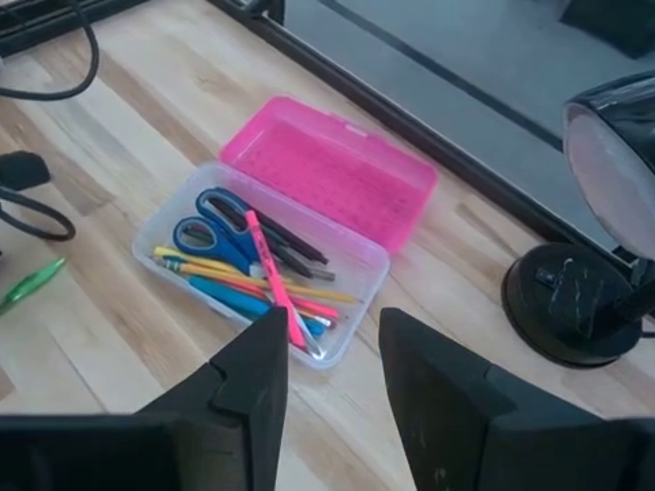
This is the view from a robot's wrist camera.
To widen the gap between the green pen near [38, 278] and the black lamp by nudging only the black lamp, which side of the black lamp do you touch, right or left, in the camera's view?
left
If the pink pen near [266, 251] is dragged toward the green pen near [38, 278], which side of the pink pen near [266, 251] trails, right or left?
right
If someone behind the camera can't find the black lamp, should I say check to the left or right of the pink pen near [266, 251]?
right
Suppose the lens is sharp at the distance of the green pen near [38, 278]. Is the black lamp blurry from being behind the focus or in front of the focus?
in front of the focus
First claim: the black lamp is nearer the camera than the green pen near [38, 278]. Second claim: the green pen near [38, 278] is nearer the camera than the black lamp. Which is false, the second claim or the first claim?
the second claim
